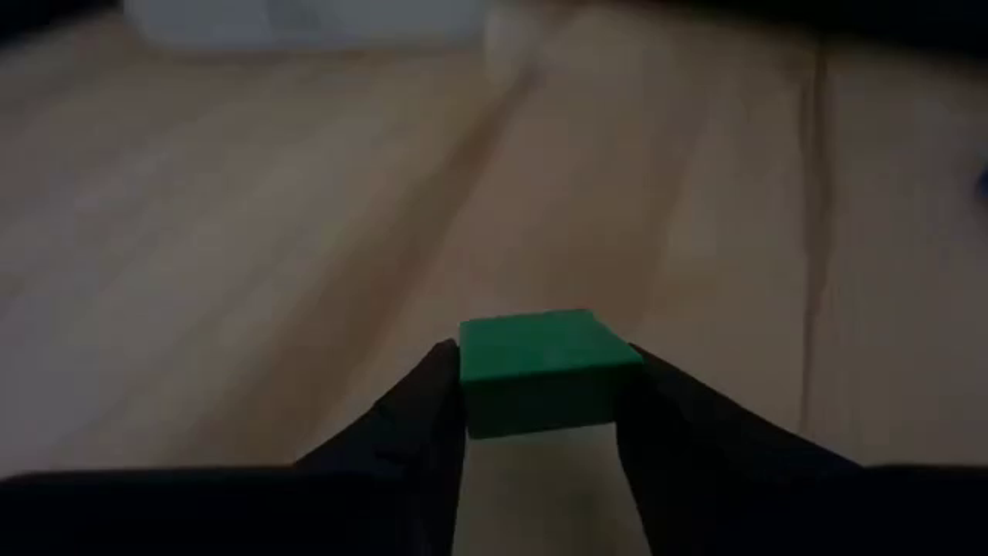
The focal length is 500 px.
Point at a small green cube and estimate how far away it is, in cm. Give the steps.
Position in the image: (544, 368)
Endpoints: (460, 381), (642, 359)
Span in the image = √((642 - 460)² + (381 - 359)²) = 183 px
Physical span ≈ 3.3 cm
Depth = focal length × physical span / span in the image = 500 × 3.3 / 183 = 9.0 cm
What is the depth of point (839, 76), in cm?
26.0
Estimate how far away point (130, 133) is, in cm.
21.0
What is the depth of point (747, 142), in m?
0.216
